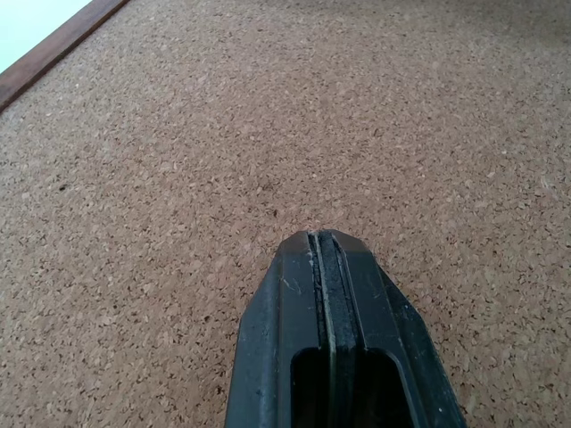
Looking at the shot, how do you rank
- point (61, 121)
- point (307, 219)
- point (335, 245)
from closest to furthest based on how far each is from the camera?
1. point (335, 245)
2. point (307, 219)
3. point (61, 121)

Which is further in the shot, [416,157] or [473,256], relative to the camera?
[416,157]

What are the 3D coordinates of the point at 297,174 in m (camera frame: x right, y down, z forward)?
(0.004, -0.015, 0.125)

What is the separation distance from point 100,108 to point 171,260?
85mm

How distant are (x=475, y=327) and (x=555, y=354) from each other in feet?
0.064

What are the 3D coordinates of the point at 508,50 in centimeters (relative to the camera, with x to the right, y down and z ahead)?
(9.8, -7.3, 15.4)

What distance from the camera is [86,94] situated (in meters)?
0.157

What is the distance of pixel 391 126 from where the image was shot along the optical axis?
135 millimetres

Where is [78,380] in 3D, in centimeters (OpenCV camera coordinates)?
(-5.5, 4.4, 9.4)

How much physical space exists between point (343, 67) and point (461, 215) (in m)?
0.083

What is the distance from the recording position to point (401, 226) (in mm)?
112

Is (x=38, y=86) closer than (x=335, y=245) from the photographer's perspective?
No

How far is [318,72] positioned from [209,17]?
7.4cm

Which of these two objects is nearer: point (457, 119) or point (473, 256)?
point (473, 256)

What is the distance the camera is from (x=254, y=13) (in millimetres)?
182

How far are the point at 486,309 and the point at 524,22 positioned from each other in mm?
146

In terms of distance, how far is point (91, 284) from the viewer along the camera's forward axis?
0.108 meters

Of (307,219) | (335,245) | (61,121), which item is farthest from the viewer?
(61,121)

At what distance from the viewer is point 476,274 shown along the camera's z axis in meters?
0.102

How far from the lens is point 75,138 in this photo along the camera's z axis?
0.143m

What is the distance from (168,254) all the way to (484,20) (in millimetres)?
177

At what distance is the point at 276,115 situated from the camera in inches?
5.58

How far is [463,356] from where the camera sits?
0.091 metres
